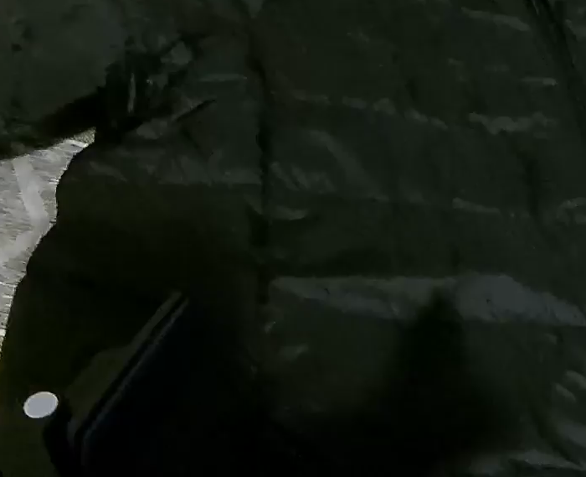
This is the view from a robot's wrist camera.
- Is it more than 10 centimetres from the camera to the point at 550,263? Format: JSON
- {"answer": true}
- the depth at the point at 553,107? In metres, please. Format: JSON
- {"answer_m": 0.275}
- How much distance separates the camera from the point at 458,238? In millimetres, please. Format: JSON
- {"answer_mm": 205}
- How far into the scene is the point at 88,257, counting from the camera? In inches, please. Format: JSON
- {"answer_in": 7.5}
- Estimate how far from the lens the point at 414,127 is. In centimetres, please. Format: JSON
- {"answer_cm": 24.8}
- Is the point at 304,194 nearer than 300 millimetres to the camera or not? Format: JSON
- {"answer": true}
